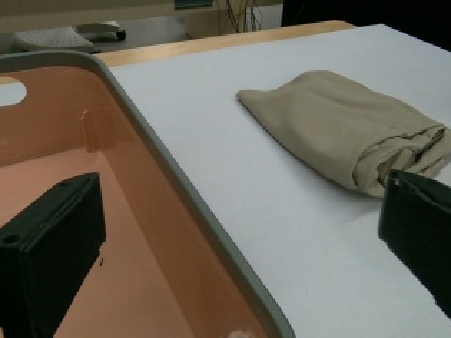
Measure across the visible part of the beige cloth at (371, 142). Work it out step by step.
True size ≈ 18.1 cm
Edges: (266, 90), (432, 173)
Size in the image = √((432 - 266)² + (173 - 90)²) = 186 px
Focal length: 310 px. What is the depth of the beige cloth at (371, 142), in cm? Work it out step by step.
Distance from the camera = focal length × true size / size in the image = 310 × 18.1 / 186 = 30.2 cm
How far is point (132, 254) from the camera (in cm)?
21.0
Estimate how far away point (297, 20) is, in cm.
136.1
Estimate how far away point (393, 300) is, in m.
0.201
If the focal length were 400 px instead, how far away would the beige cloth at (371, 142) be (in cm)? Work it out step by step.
Distance from the camera = focal length × true size / size in the image = 400 × 18.1 / 186 = 38.9 cm
